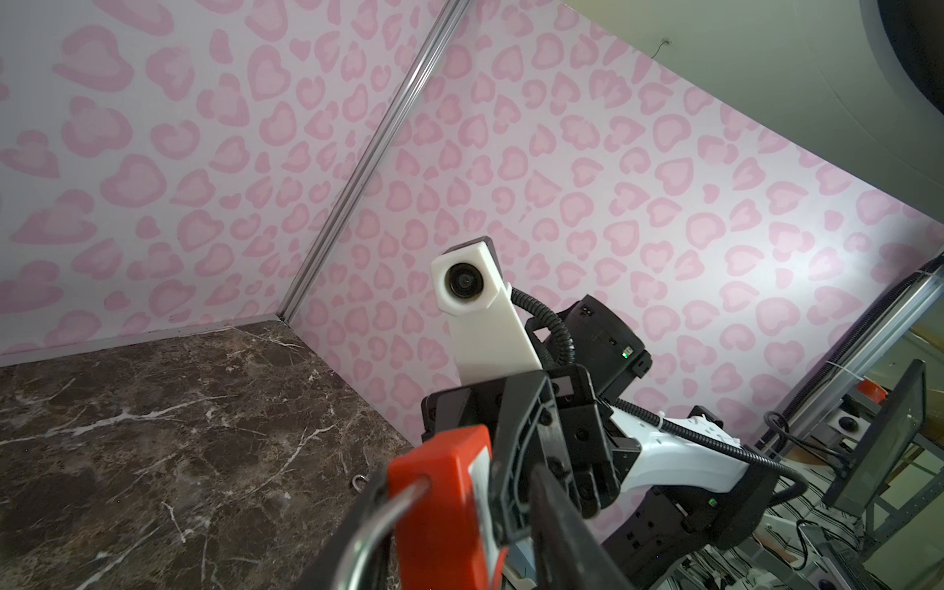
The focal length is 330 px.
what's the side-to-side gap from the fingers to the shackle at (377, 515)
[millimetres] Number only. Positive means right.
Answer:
-17
